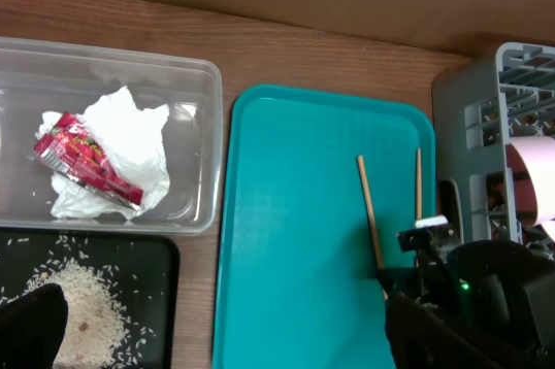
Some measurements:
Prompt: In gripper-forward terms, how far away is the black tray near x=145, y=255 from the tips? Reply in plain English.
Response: 27.0 centimeters more.

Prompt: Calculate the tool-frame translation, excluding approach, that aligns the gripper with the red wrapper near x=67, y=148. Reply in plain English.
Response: The gripper should go 18.1 centimeters left and 5.8 centimeters down.

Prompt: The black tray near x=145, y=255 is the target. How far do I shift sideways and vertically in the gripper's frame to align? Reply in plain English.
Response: Aligning the claw with the black tray near x=145, y=255 in the end effector's frame takes 10.3 centimeters left and 19.4 centimeters down.

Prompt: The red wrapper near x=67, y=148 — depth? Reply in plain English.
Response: Its depth is about 37.7 centimeters.

